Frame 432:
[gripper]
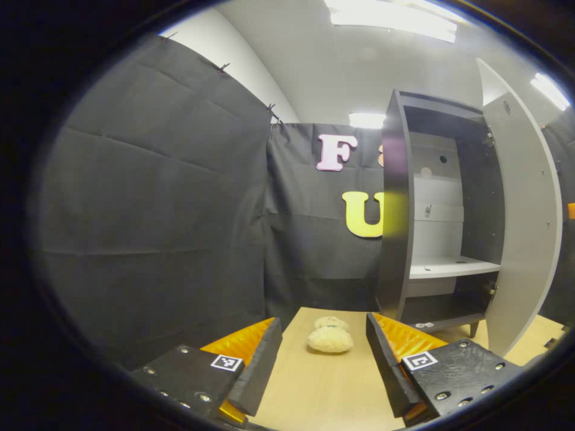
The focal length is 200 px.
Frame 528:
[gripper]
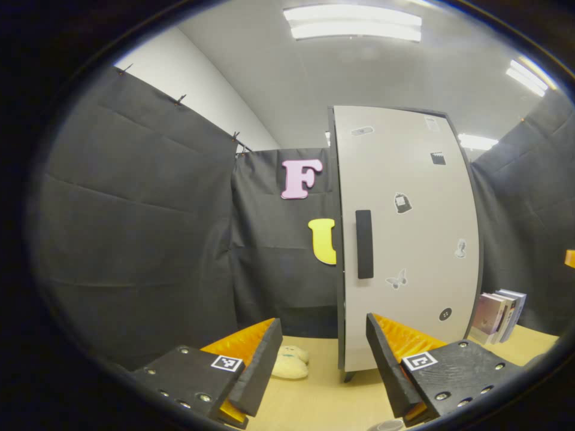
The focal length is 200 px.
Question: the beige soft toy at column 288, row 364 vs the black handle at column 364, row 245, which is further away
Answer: The farther one is the beige soft toy.

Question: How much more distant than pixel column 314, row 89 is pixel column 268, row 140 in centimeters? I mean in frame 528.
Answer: By about 108.8 centimeters.

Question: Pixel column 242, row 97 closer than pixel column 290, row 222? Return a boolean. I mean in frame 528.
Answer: False

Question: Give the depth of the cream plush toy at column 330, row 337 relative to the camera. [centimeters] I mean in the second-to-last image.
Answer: Approximately 50.6 centimeters.

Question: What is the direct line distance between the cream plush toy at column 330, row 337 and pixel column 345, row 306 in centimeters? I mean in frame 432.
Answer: Best guess: 66.2 centimeters.

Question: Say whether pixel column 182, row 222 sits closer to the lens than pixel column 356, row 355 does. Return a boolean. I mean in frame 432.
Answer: False

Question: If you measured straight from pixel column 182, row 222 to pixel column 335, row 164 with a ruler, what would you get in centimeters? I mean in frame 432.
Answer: approx 107.8 centimeters

